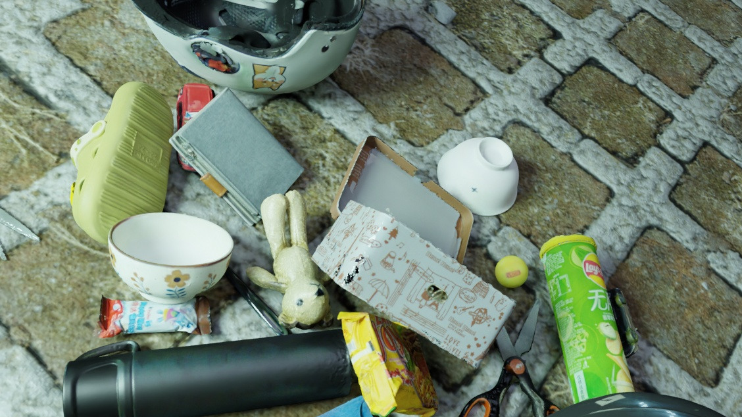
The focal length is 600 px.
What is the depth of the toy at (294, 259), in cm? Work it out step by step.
Edges: (263, 199), (307, 329)
True span: about 14.7 cm
Span in pixels = sqrt((307 - 263)^2 + (329 - 199)^2) = 137 px
Distance from the camera = focal length * true span / span in pixels = 600 * 14.7 / 137 = 64.4 cm
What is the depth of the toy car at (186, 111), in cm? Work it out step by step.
Edges: (204, 83), (183, 169)
True span: about 10.5 cm
Span in pixels = sqrt((204 - 183)^2 + (169 - 83)^2) = 89 px
Distance from the camera = focal length * true span / span in pixels = 600 * 10.5 / 89 = 70.8 cm
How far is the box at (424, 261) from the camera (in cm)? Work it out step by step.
Edges: (336, 195), (512, 310)
True span: about 22.8 cm
Span in pixels = sqrt((512 - 336)^2 + (310 - 195)^2) = 210 px
Distance from the camera = focal length * true span / span in pixels = 600 * 22.8 / 210 = 65.1 cm
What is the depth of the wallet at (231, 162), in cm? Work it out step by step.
Edges: (203, 107), (283, 194)
True span: about 13.5 cm
Span in pixels = sqrt((283 - 203)^2 + (194 - 107)^2) = 118 px
Distance from the camera = focal length * true span / span in pixels = 600 * 13.5 / 118 = 68.6 cm
